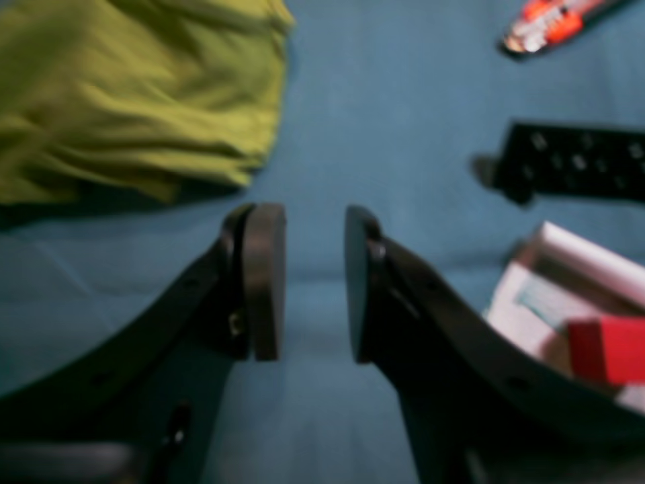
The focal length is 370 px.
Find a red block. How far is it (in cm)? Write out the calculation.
Position in the image: (620, 349)
Edges: (621, 316), (621, 386)
Size in pixels = 386 - 316 = 70 px
Real size: about 3.2 cm
Distance from the camera = focal length * real size / size in pixels = 370 * 3.2 / 70 = 16.9 cm
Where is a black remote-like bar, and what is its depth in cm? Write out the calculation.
Position in the image: (620, 167)
Edges: (616, 198), (621, 131)
Size in pixels = sqrt((621 - 616)^2 + (198 - 131)^2) = 67 px
Real size: about 3.7 cm
Distance from the camera = focal length * real size / size in pixels = 370 * 3.7 / 67 = 20.4 cm
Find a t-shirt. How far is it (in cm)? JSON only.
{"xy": [82, 100], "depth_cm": 19.9}
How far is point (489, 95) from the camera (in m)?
0.237
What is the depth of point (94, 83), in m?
0.201
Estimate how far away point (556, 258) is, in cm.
20.6
